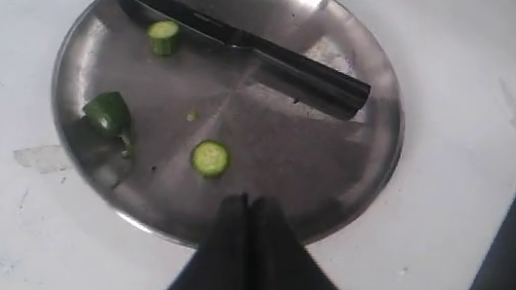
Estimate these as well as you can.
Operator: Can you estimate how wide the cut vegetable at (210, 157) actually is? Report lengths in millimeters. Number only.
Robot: 24
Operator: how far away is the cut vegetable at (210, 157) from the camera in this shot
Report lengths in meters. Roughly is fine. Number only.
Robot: 0.34
